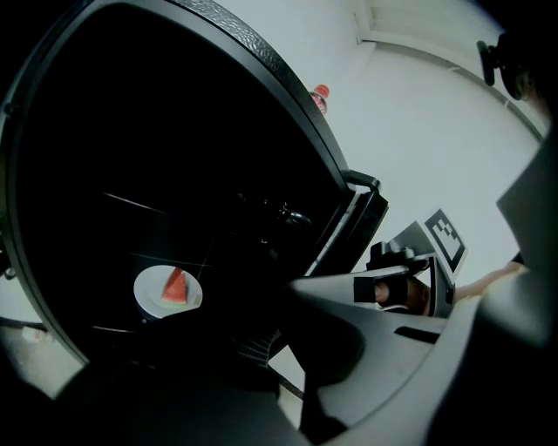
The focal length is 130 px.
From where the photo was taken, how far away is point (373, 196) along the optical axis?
0.177 m

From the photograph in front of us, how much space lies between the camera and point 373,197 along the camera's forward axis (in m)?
0.178

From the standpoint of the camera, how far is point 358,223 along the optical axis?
0.184 meters

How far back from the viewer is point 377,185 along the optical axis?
0.571 feet

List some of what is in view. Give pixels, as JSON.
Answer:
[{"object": "plate", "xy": [152, 295]}]

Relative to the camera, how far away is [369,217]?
0.598ft

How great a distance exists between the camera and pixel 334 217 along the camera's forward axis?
0.210 m
